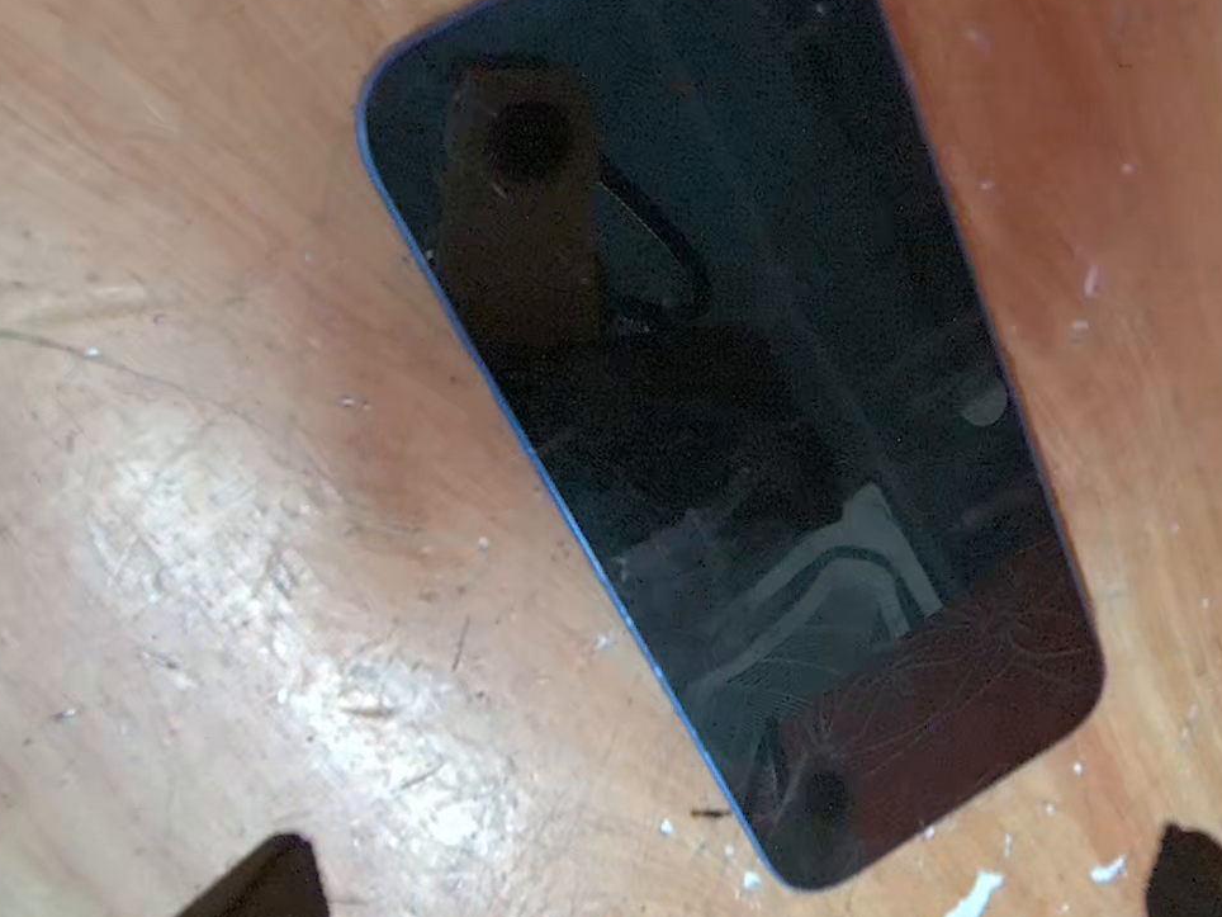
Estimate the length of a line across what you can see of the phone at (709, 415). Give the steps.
Actual size ≈ 7.3 cm
Opposite edges: (554, 497), (973, 277)
Size in the image = √((973 - 554)² + (497 - 277)²) = 473 px
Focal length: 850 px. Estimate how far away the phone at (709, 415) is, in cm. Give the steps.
Depth = focal length · actual size / size in the image = 850 · 7.3 / 473 = 13.1 cm
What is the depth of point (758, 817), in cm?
14.7
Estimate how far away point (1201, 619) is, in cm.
16.8
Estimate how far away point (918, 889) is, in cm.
16.7
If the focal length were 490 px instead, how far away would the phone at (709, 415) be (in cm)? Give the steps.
Depth = focal length · actual size / size in the image = 490 · 7.3 / 473 = 7.6 cm
